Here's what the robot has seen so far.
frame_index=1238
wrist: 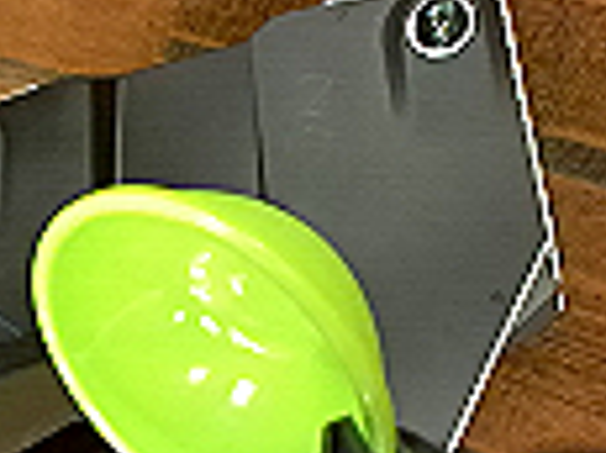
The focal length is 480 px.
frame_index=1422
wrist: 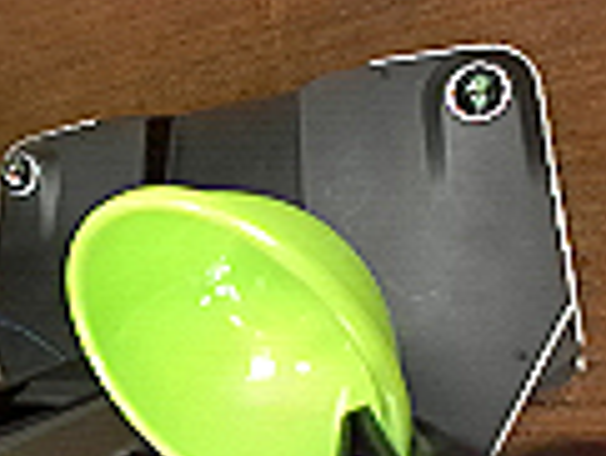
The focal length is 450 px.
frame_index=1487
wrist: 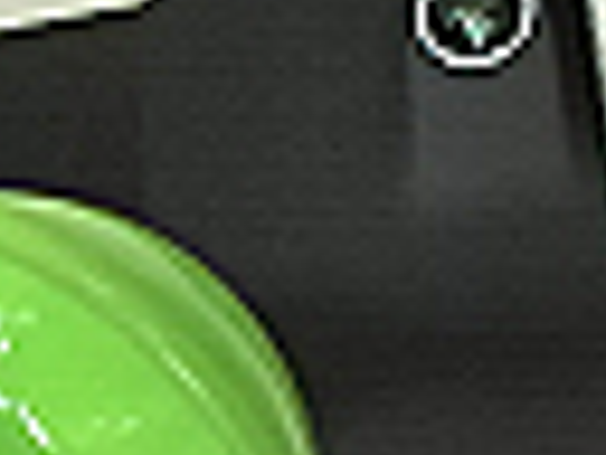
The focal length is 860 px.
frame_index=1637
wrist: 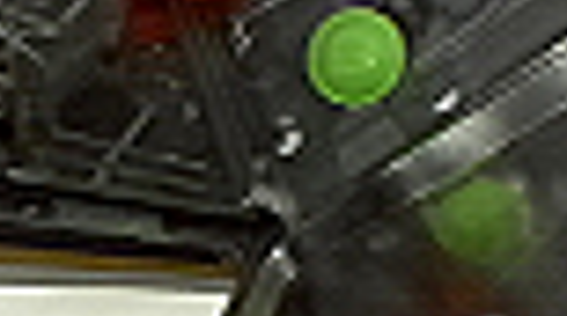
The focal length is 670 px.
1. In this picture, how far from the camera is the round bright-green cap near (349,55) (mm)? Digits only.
624
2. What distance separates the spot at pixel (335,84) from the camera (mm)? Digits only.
643
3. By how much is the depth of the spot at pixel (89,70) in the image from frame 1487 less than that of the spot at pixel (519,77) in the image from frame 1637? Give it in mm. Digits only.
81
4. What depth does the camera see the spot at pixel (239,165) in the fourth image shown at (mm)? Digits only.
738
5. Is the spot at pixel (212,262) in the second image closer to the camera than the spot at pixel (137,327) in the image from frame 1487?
No
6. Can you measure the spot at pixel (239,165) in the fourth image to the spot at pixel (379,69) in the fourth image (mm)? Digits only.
195
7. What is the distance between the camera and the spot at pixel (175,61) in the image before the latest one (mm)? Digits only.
456
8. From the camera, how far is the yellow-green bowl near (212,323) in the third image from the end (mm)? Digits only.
173
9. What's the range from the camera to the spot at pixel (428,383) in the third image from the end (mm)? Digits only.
382
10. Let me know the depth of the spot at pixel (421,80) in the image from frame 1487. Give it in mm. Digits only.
438
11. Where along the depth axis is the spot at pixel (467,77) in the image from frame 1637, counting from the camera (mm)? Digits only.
639
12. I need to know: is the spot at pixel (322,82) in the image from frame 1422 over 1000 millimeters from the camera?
No
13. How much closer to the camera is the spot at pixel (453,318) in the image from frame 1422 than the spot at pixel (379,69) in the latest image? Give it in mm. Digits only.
249
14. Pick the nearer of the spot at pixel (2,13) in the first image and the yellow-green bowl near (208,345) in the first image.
yellow-green bowl near (208,345) in the first image
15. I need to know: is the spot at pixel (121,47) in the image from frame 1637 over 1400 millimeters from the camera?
No
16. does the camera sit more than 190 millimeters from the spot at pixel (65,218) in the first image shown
No
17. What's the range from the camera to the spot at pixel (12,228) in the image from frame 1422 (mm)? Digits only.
582
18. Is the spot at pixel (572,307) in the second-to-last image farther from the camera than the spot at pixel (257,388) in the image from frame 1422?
Yes
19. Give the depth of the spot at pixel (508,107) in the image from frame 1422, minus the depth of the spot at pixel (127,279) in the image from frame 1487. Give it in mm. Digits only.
274
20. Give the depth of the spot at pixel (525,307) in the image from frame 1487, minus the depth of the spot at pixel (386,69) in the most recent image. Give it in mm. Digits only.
-229
